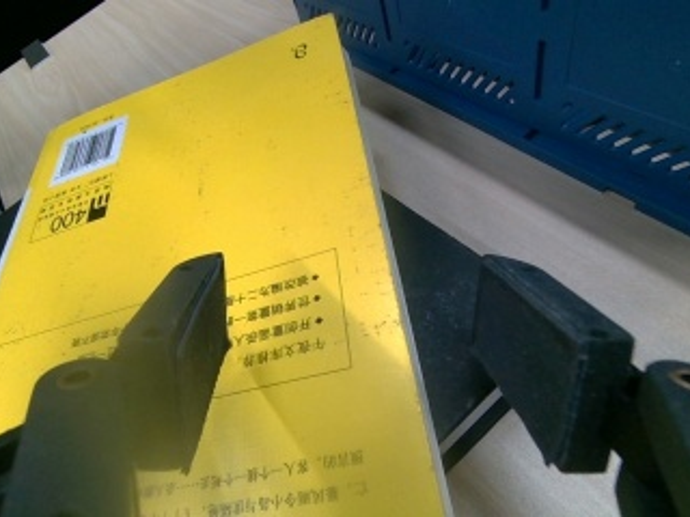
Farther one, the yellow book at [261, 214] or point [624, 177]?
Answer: point [624, 177]
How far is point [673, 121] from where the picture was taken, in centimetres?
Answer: roughly 14.8 cm
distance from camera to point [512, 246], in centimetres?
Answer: roughly 17.7 cm
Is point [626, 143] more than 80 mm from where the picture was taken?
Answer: yes
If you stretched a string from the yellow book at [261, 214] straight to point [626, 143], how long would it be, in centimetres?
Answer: roughly 12.6 cm
